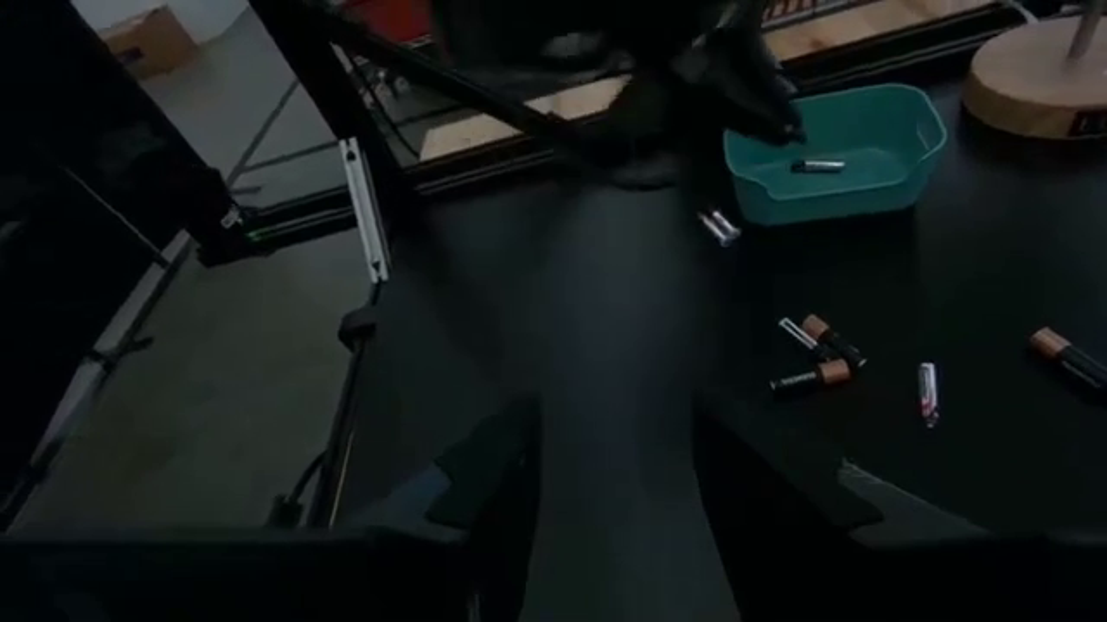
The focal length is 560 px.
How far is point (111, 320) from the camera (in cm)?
226.5
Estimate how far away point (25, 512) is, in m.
1.734
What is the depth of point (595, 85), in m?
0.730
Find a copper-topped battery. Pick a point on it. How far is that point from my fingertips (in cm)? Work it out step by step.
Where the fingertips would meet: at (613, 409), depth ≈ 10.9 cm
Copper-topped battery: at (817, 327), depth ≈ 38.9 cm
Ahead = object depth - fingertip depth = 38.9 - 10.9 = 28.0 cm
Right of the fingertips ≈ 16.9 cm
Down from the fingertips ≈ -0.9 cm
Straight-line distance = √(ahead² + right² + down²) = √(28.0² + 16.9² + (-0.9)²) = 32.7 cm
